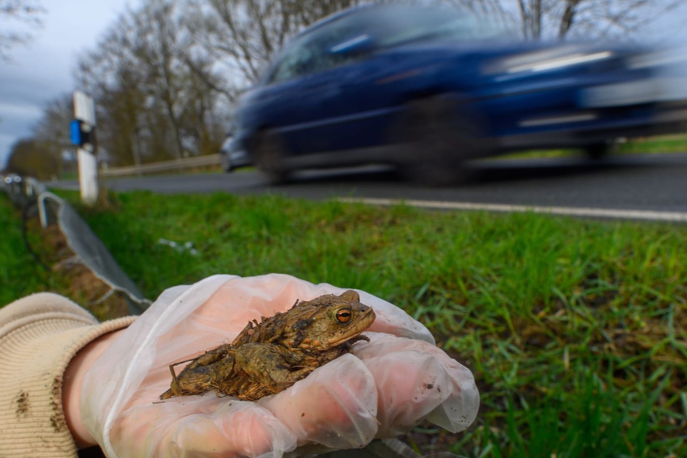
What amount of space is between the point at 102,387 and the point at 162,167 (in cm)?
2504

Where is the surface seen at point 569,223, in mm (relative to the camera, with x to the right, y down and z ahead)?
(1331, -33, 2809)

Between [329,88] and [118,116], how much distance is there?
27.8 m

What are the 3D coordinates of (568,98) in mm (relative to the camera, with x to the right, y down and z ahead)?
(2136, -1239, 4565)

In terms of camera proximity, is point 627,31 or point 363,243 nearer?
point 363,243

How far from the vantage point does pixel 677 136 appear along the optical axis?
46.5 feet

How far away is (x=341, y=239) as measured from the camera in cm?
295

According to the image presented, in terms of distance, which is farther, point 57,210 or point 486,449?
point 57,210

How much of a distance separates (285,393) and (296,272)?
170cm

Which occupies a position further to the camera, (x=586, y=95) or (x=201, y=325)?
(x=586, y=95)

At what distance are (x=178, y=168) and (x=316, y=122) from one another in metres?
19.0

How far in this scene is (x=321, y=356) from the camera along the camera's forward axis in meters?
1.09

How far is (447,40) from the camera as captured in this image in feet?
16.2

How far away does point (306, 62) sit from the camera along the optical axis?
638 centimetres

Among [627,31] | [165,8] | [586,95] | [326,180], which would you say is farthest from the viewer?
[165,8]

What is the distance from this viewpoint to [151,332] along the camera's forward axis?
1183 mm

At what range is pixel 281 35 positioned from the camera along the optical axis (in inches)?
910

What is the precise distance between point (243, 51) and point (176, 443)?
25284 mm

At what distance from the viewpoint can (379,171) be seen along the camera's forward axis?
23.7 ft

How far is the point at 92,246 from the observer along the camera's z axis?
3031 millimetres

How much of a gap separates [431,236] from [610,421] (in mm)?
1474

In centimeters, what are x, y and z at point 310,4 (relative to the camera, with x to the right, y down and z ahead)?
(-134, -937, 2096)

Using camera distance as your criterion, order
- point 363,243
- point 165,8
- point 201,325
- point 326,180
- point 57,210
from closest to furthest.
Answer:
point 201,325 → point 363,243 → point 57,210 → point 326,180 → point 165,8
